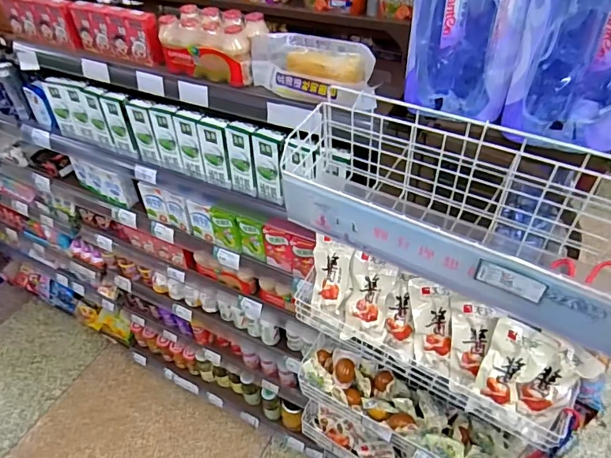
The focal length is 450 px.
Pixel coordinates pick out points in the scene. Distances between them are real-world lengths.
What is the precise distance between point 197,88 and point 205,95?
0.02 metres

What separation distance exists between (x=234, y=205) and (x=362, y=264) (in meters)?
0.32

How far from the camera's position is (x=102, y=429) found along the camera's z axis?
160.7 centimetres

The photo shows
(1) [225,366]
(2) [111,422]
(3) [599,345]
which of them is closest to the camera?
(3) [599,345]

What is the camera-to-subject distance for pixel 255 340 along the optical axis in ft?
4.21

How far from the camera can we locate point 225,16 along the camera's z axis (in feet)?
2.46

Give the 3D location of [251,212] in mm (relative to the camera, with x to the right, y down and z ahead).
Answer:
(-106, -33, 891)

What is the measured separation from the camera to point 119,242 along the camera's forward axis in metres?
1.29

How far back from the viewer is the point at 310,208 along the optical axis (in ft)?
1.77

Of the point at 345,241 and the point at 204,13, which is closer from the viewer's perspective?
the point at 345,241

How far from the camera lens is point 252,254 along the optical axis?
971 millimetres

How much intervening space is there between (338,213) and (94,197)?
0.93 meters

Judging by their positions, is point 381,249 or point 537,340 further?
point 537,340

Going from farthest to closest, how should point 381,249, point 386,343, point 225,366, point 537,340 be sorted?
1. point 225,366
2. point 386,343
3. point 537,340
4. point 381,249

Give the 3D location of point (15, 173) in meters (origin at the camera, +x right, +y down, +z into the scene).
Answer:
(-0.848, -0.163, 1.300)

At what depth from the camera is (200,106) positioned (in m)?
0.80

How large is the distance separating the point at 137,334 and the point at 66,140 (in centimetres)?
82.0

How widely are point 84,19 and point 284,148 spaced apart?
47.1 centimetres

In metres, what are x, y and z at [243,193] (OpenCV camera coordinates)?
(-0.119, -0.068, 0.857)

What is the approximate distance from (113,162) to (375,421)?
0.77 m

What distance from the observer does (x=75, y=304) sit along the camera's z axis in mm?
1739

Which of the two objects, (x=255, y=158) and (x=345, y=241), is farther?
(x=255, y=158)

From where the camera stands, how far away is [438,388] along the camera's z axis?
2.199ft
